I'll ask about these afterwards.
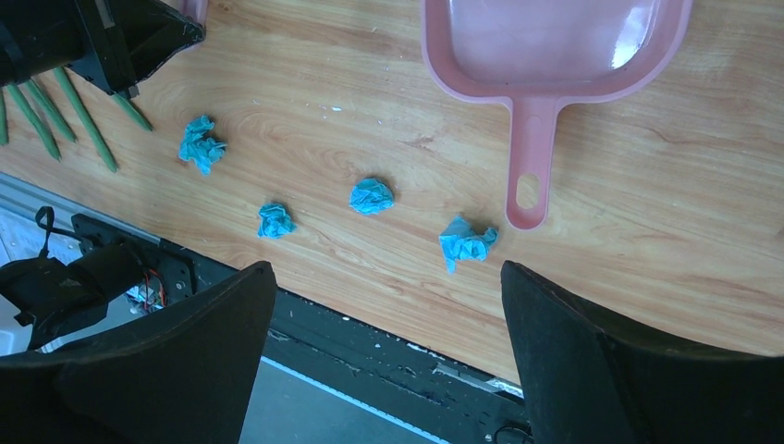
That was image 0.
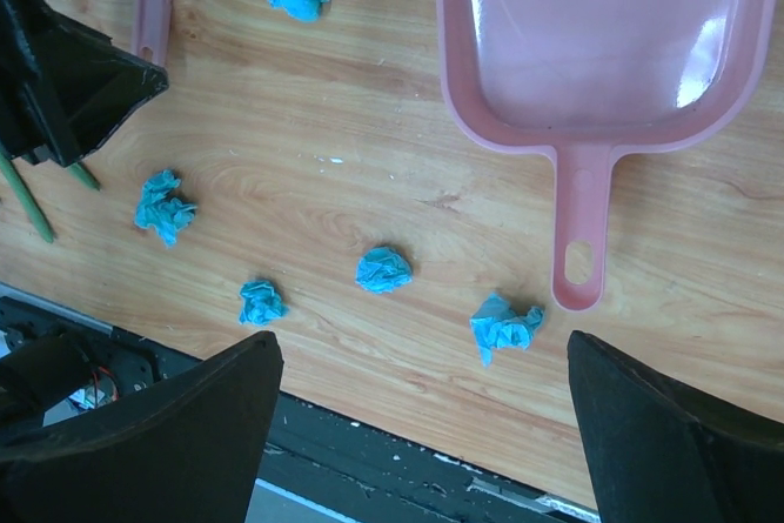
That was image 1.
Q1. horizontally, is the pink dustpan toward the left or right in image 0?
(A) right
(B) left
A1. (A)

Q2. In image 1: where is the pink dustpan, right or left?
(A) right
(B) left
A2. (A)

